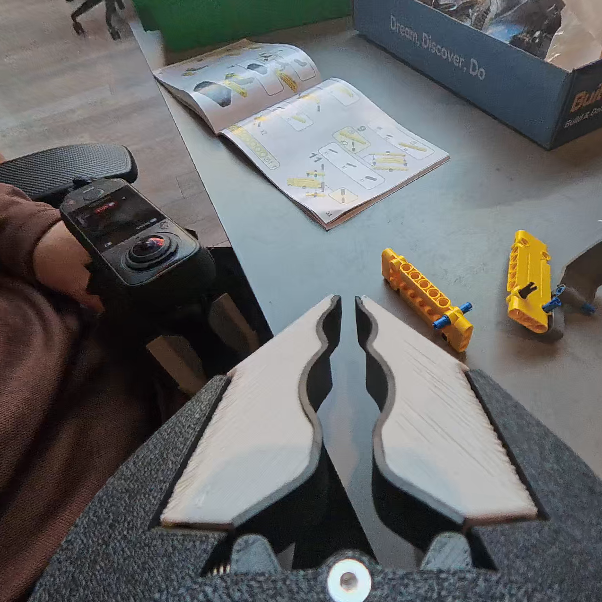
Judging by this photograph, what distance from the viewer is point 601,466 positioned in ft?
0.48

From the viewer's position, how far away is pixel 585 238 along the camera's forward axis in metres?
0.23

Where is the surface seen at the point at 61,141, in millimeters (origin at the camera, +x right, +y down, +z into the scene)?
(-1099, -729, 2102)

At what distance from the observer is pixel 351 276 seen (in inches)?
9.92

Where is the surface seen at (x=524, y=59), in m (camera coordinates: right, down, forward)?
(0.171, -0.178, 0.284)

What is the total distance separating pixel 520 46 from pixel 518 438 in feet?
1.31

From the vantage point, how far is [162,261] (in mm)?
194

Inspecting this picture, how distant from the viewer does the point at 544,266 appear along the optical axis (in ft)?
0.70

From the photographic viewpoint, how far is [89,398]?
239 millimetres

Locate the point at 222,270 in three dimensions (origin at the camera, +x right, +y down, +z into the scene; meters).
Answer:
(-0.053, -0.019, 0.297)

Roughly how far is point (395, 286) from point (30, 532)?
0.732 ft

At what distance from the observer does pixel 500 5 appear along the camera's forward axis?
373 mm

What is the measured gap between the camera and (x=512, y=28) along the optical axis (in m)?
0.37

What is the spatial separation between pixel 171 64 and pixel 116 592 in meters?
0.58

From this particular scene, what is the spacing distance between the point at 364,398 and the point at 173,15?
0.53 metres

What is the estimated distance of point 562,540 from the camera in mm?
51
